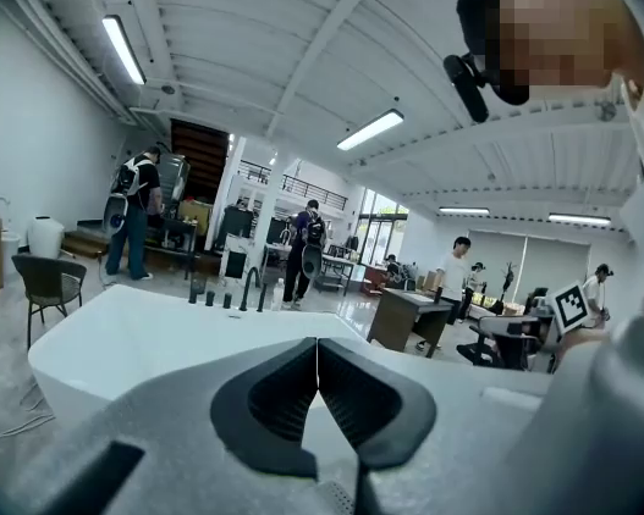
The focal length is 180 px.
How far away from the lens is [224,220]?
10.440ft

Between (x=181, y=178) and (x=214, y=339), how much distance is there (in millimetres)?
3491

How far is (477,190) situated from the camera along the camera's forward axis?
3.050 meters

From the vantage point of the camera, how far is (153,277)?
2.143m

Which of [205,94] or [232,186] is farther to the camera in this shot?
[232,186]

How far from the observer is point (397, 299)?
1.753m

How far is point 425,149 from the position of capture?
2.177 metres

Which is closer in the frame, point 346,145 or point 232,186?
point 346,145

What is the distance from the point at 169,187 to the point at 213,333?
10.684 ft

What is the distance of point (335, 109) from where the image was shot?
2.083 m

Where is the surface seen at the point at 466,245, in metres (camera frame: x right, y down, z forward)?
(1.987, -0.140, 2.181)

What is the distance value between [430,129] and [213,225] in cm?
385.1

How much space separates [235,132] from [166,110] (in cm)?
130.3

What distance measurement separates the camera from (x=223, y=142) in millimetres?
3093

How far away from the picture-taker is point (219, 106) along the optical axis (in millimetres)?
2316

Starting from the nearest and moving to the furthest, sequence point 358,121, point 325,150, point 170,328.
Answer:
1. point 170,328
2. point 358,121
3. point 325,150

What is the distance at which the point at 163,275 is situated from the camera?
91.94 inches

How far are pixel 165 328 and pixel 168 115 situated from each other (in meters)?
3.809

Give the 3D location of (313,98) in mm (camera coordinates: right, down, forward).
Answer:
(-98, -2085, 1931)

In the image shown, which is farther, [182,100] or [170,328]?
[182,100]

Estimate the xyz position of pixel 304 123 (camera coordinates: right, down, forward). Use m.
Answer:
(-0.268, -2.182, 2.575)

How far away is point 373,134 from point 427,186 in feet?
8.013

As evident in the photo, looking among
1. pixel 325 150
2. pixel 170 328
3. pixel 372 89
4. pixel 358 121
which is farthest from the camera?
pixel 325 150
